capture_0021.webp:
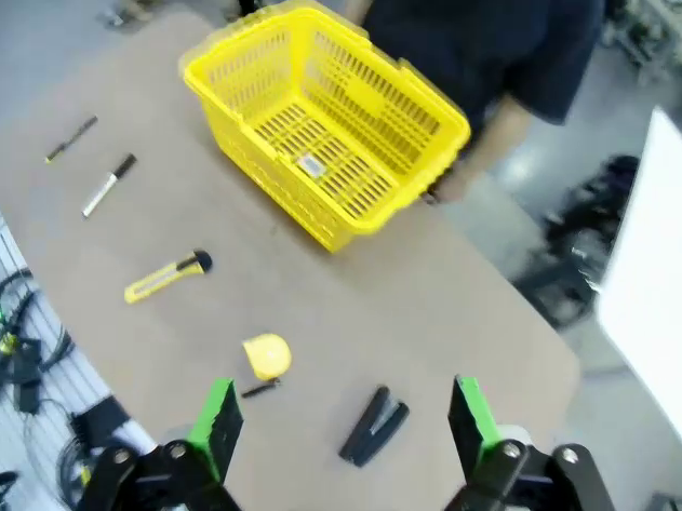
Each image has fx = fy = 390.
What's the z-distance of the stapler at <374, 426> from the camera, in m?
Roughly 0.515 metres

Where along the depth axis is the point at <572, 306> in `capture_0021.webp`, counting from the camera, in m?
Roughly 1.736 metres

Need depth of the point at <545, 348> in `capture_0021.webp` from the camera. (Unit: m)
Roughly 0.633 metres

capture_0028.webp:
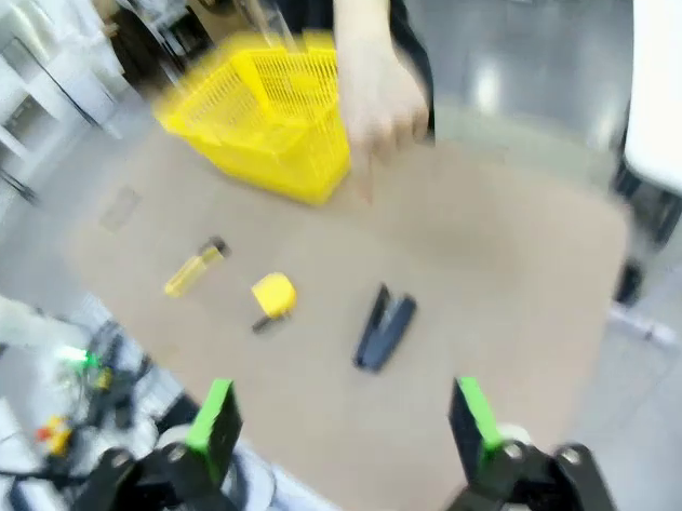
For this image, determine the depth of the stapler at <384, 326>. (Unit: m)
Roughly 0.511 metres

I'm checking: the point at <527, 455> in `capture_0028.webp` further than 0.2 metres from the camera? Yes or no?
No

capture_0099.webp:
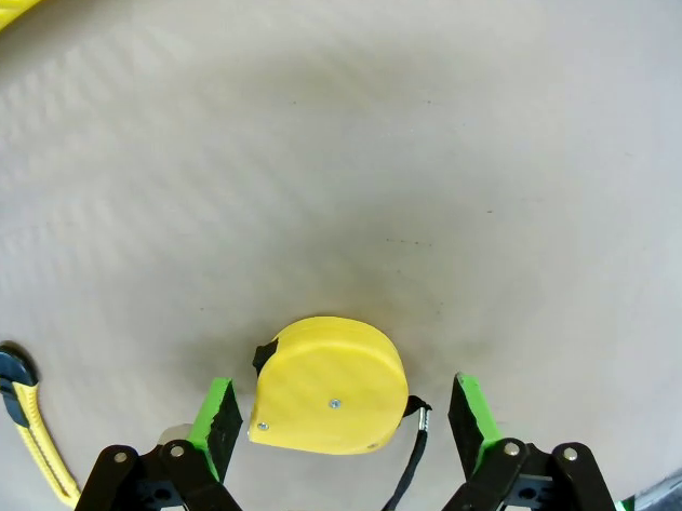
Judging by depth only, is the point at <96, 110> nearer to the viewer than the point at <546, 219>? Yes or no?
Yes

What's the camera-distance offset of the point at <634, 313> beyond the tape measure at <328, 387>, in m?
Roughly 0.021 metres

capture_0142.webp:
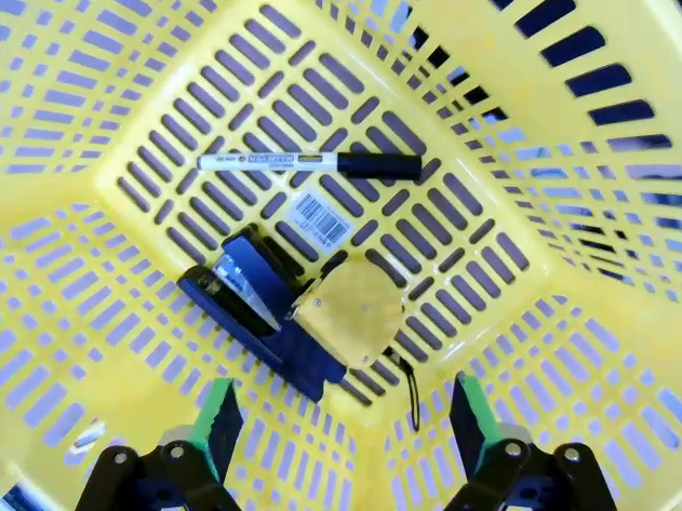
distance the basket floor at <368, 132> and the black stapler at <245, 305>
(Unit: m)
Roughly 0.129 metres

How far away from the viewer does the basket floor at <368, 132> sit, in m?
Roughly 0.234 metres

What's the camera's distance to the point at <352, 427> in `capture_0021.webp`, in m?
Roughly 0.530 metres

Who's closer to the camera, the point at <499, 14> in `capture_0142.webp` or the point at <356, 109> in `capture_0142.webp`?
The point at <499, 14> in `capture_0142.webp`

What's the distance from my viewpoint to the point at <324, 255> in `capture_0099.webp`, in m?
Roughly 0.141 metres

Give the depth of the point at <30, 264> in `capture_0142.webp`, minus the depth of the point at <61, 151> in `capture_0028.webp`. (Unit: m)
-3.187 metres

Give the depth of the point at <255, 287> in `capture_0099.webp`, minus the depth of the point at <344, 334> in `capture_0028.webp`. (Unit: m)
-0.406 metres

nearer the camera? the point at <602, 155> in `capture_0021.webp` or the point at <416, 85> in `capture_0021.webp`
The point at <416, 85> in `capture_0021.webp`

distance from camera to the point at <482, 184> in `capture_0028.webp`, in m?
Roughly 0.603 metres

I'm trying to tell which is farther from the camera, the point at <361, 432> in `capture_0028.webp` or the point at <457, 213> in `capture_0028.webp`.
The point at <457, 213> in `capture_0028.webp`

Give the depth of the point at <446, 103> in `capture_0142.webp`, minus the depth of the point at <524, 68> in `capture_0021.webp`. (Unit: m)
-0.387 metres

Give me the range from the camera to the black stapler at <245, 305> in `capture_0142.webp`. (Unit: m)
Roughly 0.228 metres

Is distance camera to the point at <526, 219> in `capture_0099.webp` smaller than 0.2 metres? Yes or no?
Yes

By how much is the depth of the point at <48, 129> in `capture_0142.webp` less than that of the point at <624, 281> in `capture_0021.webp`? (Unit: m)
0.592 metres

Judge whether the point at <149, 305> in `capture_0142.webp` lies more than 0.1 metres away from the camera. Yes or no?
Yes

